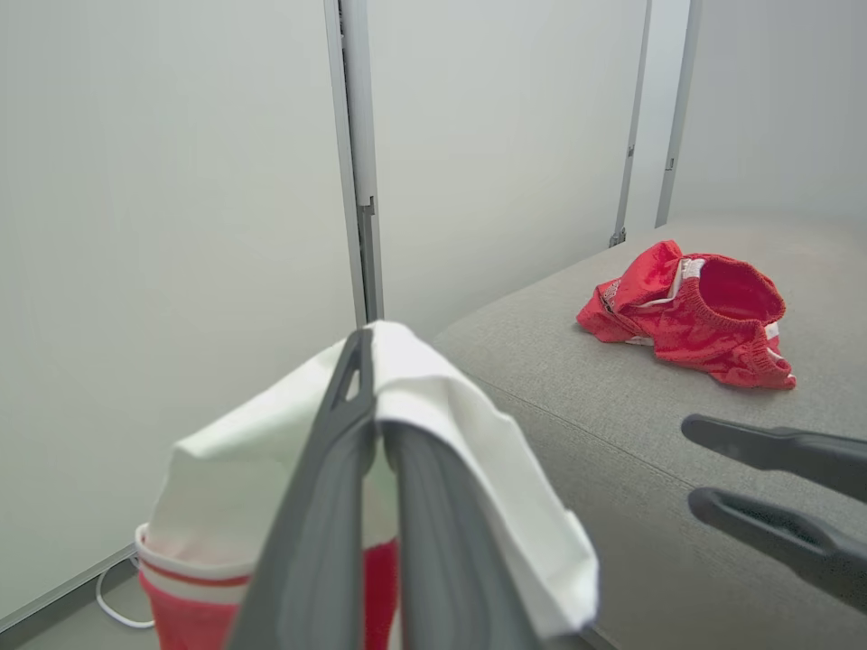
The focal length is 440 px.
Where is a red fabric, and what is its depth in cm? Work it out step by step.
Position in the image: (704, 321)
Edges: (681, 365), (719, 255)
Size in pixels = sqrt((719 - 681)**2 + (365 - 255)**2) = 116 px
Real size ~ 12.4 cm
Distance from the camera = focal length * real size / size in pixels = 440 * 12.4 / 116 = 47.0 cm
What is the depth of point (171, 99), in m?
0.533
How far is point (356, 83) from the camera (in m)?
0.695
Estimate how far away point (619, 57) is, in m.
1.133
